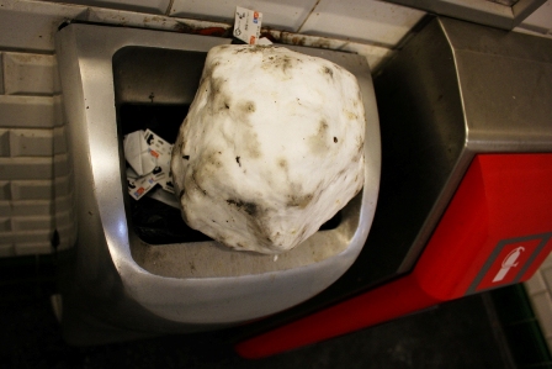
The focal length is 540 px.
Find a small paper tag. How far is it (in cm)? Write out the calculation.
Position in the image: (248, 25)
Edges: (244, 8), (250, 43)
Size in pixels = √((250 − 244)² + (43 − 8)²) = 36 px
Physical size ≈ 5.0 cm
Depth = focal length × physical size ÷ size in pixels = 540 × 5.0 ÷ 36 = 75.0 cm
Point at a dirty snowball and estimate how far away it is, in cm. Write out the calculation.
Position in the image: (267, 148)
Edges: (223, 242), (312, 57)
Size in pixels = √((312 − 223)² + (242 − 57)²) = 205 px
Physical size ≈ 23.4 cm
Depth = focal length × physical size ÷ size in pixels = 540 × 23.4 ÷ 205 = 61.6 cm
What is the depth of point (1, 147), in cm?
87.2
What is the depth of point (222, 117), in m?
0.61
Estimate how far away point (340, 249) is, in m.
0.78
